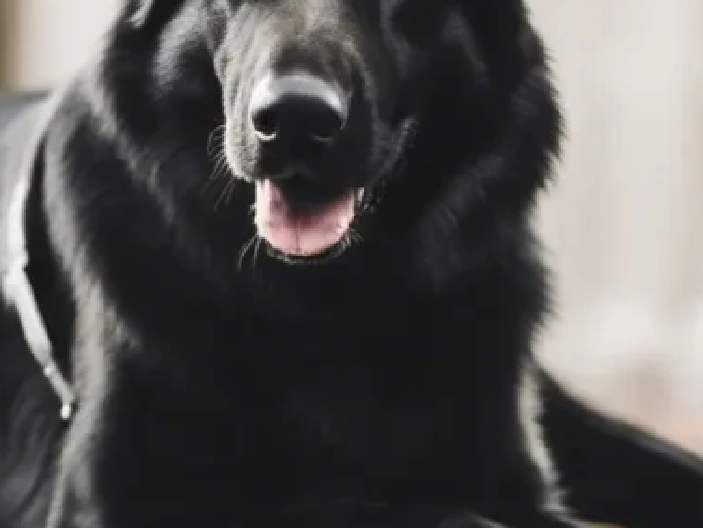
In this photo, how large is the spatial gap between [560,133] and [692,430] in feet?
2.31

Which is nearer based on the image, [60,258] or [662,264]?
[60,258]

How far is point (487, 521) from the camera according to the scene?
156 cm

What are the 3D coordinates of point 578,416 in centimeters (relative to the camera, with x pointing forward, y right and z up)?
(192, 22, -14)

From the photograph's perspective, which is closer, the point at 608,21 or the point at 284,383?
the point at 284,383

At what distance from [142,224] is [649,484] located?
527 mm

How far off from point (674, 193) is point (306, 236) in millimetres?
2717

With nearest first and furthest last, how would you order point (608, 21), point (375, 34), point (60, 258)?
point (375, 34), point (60, 258), point (608, 21)

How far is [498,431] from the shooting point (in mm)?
1702

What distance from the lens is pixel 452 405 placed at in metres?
1.69

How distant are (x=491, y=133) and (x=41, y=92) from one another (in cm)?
64

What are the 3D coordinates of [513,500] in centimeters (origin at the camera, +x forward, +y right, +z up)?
(170, 14, -20)

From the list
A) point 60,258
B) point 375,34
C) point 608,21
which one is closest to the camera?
point 375,34

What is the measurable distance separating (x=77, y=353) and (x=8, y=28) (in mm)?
2113

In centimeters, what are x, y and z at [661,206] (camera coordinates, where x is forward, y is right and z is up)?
(415, 64, 12)

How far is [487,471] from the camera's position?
1695mm

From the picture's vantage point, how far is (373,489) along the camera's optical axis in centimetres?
165

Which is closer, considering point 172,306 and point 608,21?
point 172,306

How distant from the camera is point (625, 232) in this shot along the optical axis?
417cm

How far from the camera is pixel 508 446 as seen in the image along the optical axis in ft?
5.59

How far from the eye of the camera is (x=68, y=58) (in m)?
3.82

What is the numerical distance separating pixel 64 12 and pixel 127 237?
2138 mm

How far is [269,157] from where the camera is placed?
4.84 ft
